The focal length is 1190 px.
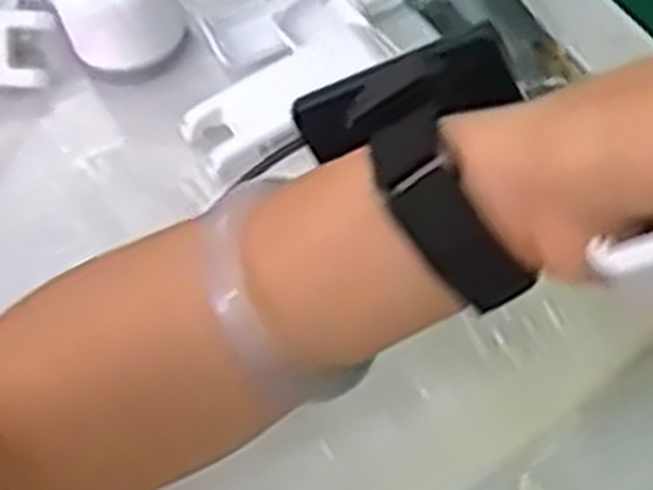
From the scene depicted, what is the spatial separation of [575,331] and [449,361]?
5.3cm

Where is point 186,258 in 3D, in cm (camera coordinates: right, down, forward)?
(-4.2, 0.4, 37.6)

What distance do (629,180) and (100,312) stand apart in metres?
0.169

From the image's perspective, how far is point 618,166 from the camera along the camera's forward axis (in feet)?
0.998

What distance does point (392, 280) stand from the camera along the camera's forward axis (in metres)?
0.358

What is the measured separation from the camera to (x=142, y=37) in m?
0.605

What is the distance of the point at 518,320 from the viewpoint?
47.5 centimetres

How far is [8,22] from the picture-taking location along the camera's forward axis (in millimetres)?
618

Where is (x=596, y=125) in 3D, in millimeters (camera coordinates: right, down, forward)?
(70, -31, 303)

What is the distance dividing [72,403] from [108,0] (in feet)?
0.869

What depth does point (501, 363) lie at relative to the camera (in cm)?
47.0

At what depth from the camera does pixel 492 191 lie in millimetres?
328

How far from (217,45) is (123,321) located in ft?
0.877

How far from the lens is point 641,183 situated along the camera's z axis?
1.006ft

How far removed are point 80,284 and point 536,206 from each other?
152 mm

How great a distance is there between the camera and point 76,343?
381 millimetres

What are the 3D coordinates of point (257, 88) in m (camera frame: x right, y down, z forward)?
(-0.033, -0.077, 0.592)
